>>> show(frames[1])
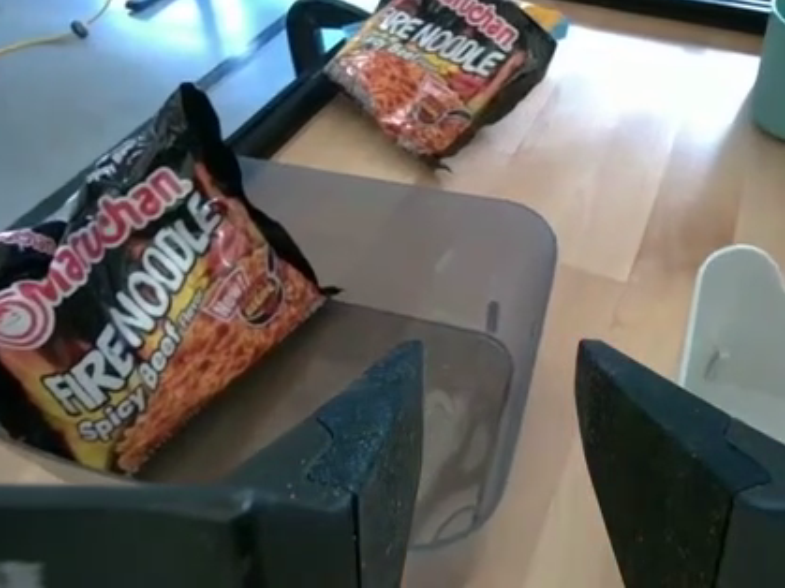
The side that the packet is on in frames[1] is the left.
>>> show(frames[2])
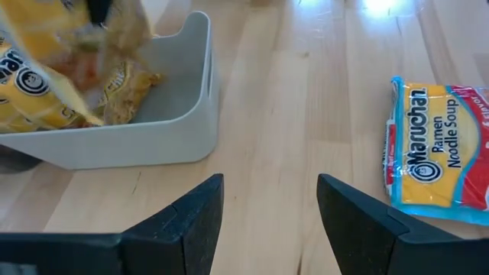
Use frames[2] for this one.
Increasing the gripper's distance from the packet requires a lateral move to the left.
